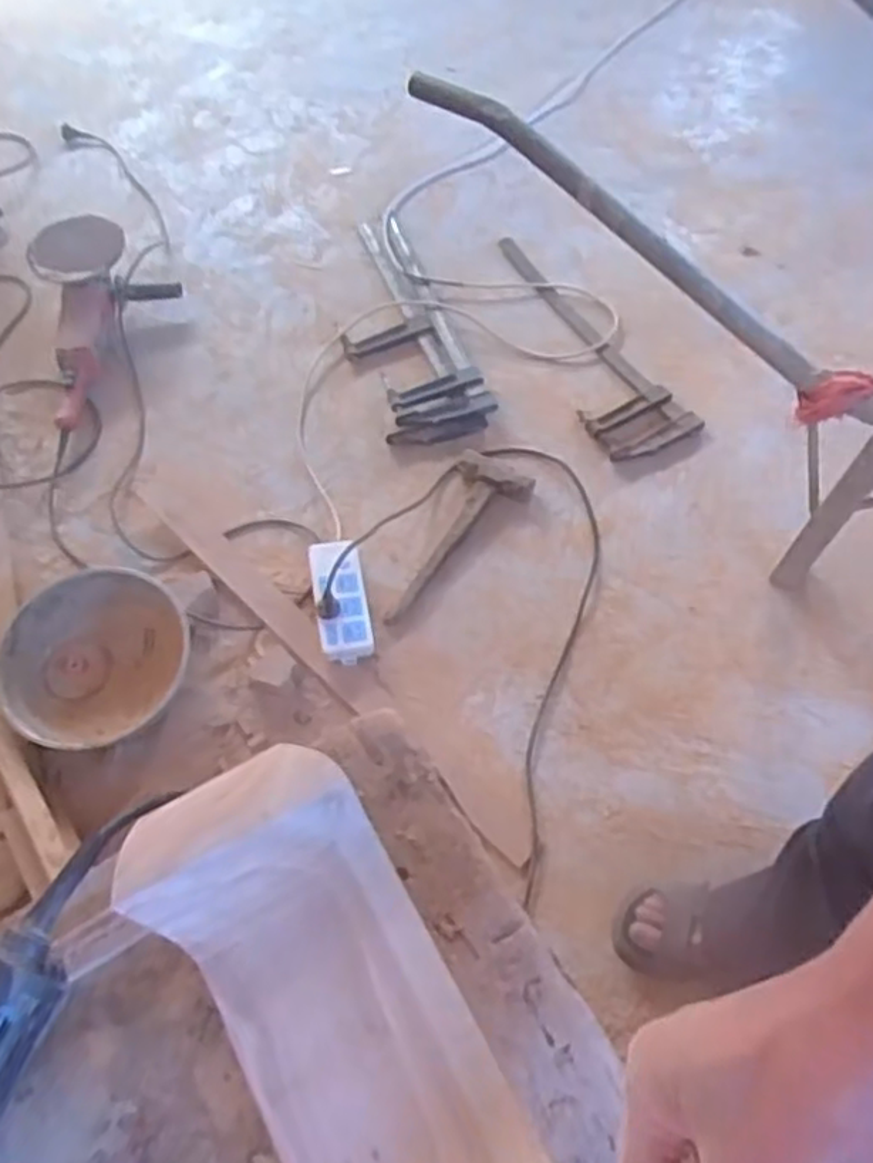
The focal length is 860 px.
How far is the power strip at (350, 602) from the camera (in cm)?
131.3
